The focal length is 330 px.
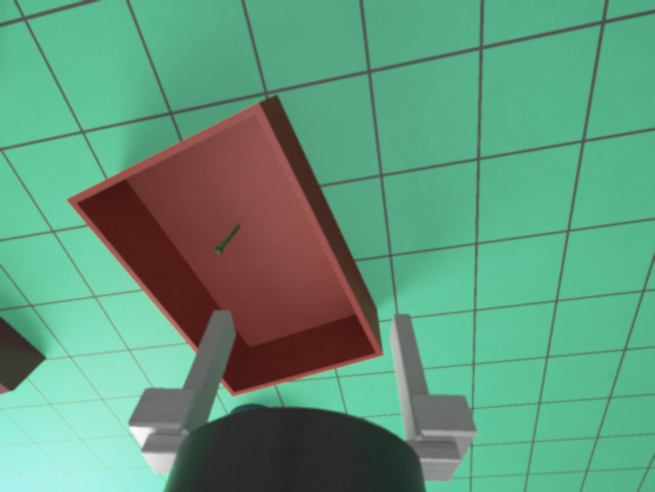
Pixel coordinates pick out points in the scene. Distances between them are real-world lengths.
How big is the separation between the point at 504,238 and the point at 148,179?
238 mm

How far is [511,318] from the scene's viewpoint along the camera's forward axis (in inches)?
10.15

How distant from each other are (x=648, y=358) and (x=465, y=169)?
235mm

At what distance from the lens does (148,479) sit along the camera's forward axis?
39.6 cm

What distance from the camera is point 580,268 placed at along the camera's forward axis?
23.4 cm

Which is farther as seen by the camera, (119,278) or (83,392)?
(83,392)

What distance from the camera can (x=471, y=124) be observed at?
0.192 m

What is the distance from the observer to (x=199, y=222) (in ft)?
0.745

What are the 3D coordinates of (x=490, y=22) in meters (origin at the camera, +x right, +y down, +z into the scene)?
(0.083, -0.114, 0.169)

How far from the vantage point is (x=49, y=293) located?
0.267 metres

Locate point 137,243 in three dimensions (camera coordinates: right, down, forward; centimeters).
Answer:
(-11.7, -0.2, 20.5)

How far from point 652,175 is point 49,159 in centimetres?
37.7

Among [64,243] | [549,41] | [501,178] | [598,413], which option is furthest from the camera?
[598,413]

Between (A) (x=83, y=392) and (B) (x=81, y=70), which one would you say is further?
(A) (x=83, y=392)

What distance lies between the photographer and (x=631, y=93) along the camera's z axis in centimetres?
18.1

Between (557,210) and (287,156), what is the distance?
7.00 inches

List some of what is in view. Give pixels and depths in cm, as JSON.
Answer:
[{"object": "tray", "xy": [256, 262], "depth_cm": 24.0}, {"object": "bolt", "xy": [226, 240], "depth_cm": 22.8}]

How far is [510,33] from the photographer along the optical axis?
0.171 meters
